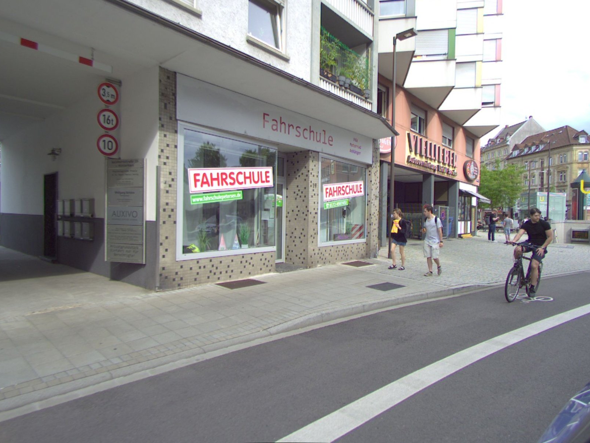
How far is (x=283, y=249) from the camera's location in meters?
9.81

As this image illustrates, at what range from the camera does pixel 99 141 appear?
256 inches

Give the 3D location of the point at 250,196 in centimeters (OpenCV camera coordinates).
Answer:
(-111, -60, 904)

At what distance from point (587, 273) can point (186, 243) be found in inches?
455

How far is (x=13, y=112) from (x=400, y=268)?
11.2m

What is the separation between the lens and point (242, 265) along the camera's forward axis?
7.80 meters

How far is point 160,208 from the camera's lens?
20.5ft

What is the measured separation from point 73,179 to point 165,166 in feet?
13.2

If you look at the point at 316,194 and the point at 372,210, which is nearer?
the point at 316,194

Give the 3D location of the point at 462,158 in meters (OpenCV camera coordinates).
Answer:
(10.57, -3.80, 23.26)

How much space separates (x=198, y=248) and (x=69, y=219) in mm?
4350

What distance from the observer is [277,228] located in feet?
28.4

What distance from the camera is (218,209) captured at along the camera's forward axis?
8.26 metres

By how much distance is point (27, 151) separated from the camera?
1137cm

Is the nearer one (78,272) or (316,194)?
(78,272)

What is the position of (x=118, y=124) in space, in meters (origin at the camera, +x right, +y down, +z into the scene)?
(-3.43, -1.80, 7.02)

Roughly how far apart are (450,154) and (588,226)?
48.8 feet

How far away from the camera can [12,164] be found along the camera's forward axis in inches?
496

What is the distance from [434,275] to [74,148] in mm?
9380

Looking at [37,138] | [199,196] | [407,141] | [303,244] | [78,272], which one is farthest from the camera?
[407,141]

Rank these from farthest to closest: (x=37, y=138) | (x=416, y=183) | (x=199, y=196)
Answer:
1. (x=416, y=183)
2. (x=37, y=138)
3. (x=199, y=196)

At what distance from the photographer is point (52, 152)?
9145 millimetres

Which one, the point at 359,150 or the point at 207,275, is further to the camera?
the point at 359,150
